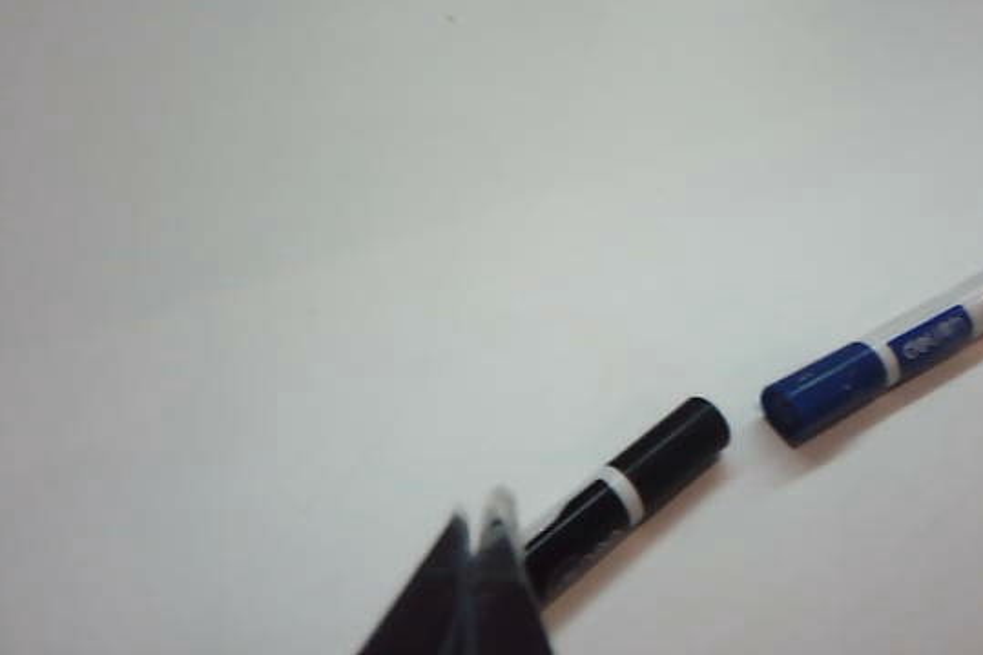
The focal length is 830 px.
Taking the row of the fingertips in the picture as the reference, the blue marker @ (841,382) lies above it.
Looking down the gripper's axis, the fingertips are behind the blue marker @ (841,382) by 10 cm.
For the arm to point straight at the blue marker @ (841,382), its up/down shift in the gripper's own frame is 6 cm down.
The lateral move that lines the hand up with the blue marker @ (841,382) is 8 cm right.
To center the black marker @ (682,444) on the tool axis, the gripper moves 4 cm right and 7 cm down.
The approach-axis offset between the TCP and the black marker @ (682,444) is 9 cm.
